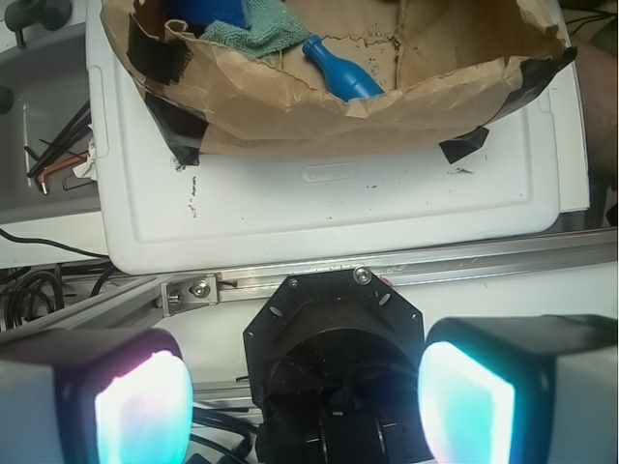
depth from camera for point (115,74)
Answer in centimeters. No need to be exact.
25 cm
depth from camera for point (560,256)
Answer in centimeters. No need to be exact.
25 cm
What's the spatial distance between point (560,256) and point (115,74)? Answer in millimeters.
402 mm
